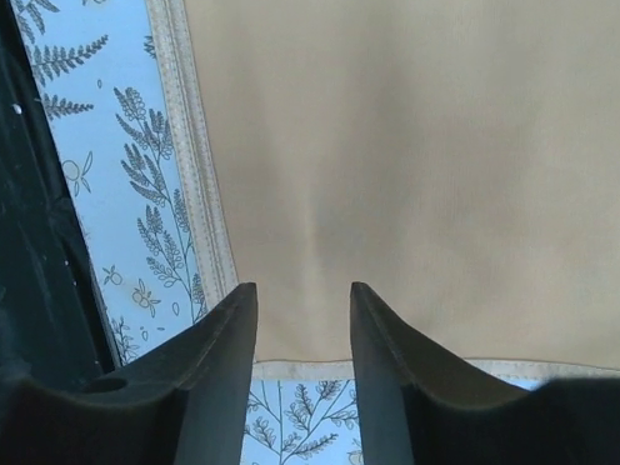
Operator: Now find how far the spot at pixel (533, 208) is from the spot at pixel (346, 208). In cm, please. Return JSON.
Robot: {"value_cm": 6.9}
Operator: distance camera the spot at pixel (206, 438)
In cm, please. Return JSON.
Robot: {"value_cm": 8.2}
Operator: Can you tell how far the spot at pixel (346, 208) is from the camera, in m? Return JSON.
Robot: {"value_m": 0.194}
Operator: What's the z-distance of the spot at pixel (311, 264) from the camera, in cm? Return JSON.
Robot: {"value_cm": 20.5}
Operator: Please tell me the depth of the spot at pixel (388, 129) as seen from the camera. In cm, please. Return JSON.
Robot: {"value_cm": 18.1}
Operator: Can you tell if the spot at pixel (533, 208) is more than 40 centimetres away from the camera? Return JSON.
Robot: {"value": false}
